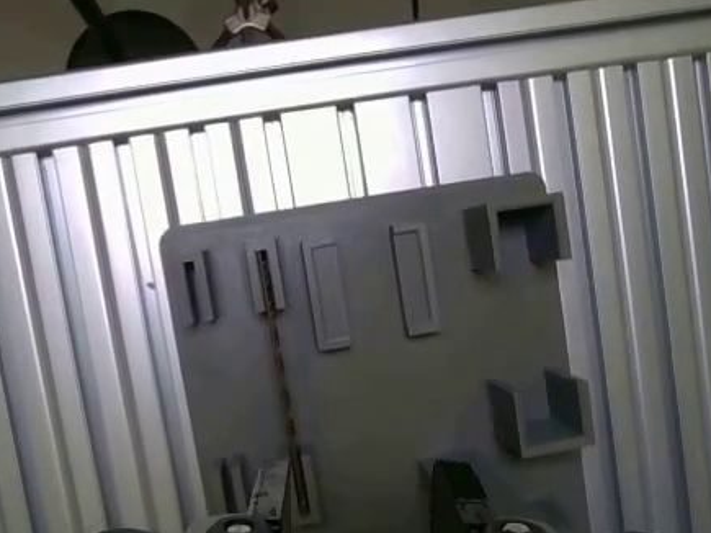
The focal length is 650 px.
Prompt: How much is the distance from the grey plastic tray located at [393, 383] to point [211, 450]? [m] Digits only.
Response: 0.102

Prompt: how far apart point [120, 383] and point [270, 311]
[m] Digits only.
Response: 0.091

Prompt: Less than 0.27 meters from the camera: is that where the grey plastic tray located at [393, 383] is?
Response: No.

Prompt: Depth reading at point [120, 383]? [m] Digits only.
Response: 0.333

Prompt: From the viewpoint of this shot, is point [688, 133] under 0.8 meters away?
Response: Yes.

